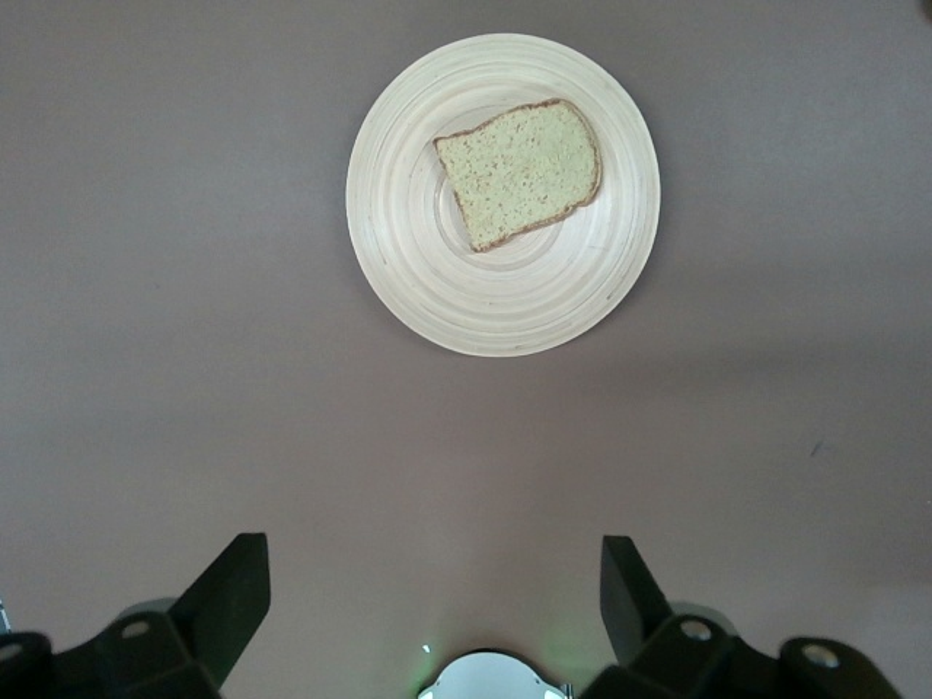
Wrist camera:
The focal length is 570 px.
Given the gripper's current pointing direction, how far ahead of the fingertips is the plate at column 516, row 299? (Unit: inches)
16.8
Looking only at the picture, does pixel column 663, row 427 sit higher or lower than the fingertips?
Higher
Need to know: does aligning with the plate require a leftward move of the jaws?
No
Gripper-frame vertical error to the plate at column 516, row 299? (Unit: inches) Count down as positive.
-3.3
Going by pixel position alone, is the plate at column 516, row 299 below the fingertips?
No
